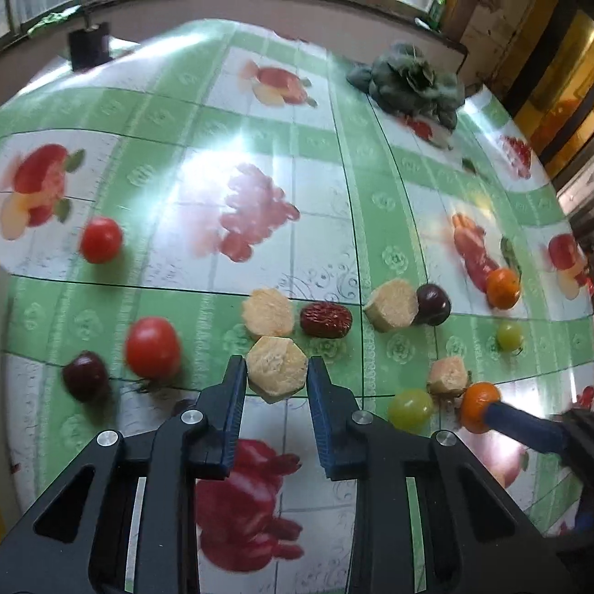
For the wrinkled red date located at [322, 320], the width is 0.020 metres.
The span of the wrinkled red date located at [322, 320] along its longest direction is 0.030 metres.
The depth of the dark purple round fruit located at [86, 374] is 0.120 metres.
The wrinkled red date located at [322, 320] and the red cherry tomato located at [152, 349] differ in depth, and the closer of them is the red cherry tomato.
